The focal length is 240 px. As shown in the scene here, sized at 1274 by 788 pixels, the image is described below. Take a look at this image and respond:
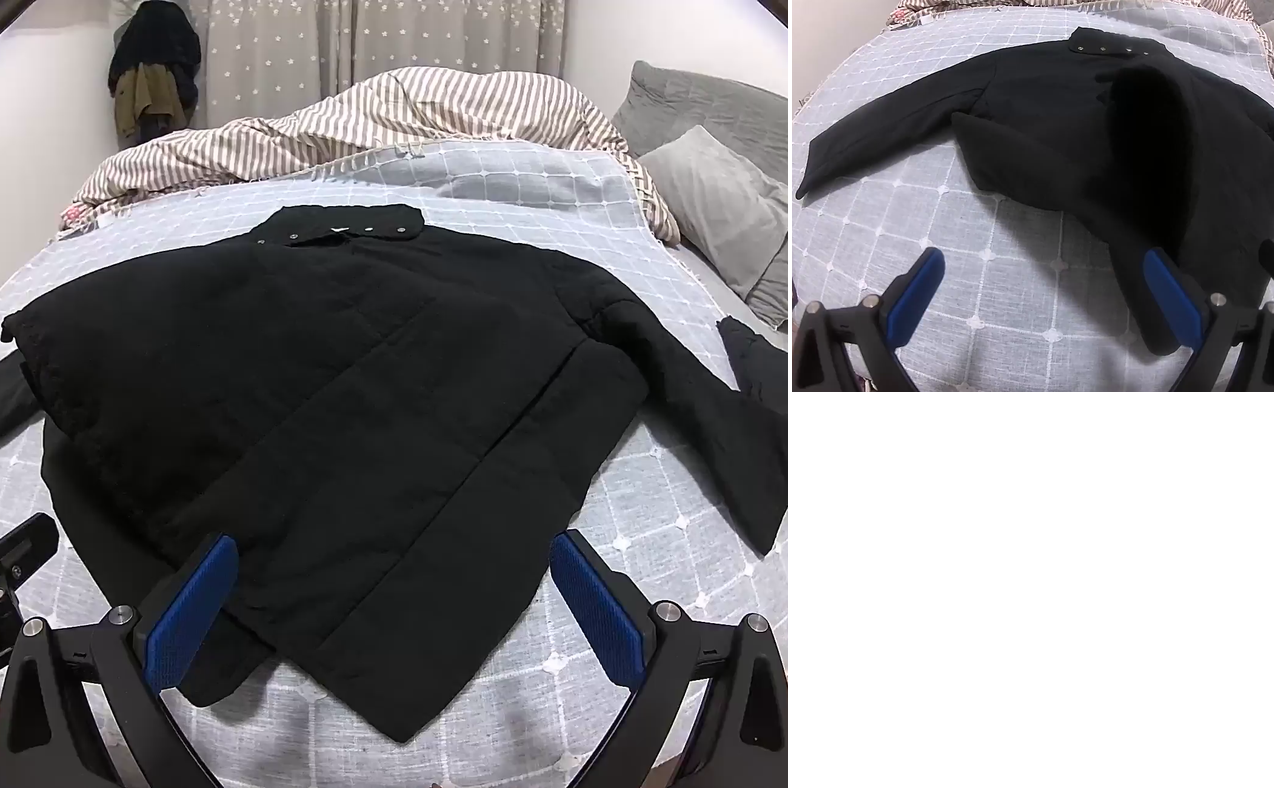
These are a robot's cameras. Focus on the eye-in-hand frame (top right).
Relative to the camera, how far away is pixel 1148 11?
55.2cm

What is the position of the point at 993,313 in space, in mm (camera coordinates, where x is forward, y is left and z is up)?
(210, 40, -115)

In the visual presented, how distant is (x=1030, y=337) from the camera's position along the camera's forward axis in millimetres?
197

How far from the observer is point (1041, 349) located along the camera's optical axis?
190 millimetres

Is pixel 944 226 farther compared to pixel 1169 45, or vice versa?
pixel 1169 45

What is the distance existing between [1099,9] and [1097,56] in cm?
39.8

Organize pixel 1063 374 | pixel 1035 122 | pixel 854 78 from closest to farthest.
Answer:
pixel 1063 374 < pixel 1035 122 < pixel 854 78

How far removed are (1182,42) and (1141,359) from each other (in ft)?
3.018

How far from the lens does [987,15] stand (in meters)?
0.718

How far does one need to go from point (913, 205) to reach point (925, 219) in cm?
3.1

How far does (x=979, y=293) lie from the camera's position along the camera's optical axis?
221 mm

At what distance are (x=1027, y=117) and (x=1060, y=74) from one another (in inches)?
5.59

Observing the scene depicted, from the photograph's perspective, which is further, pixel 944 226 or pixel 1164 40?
pixel 1164 40

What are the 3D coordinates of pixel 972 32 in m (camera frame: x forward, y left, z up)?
(0.618, 0.203, 0.526)

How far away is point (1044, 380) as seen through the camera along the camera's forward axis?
6.77 inches

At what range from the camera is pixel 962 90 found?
361 millimetres

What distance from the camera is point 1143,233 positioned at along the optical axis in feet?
0.504

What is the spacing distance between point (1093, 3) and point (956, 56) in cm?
53.0

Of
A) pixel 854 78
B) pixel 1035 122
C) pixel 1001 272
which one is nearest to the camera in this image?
pixel 1001 272

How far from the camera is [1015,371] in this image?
177mm

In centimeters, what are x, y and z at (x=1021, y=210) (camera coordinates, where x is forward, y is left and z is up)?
(27.1, 1.3, -1.6)

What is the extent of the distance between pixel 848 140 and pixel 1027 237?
1.081 ft

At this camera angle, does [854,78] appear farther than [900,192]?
Yes
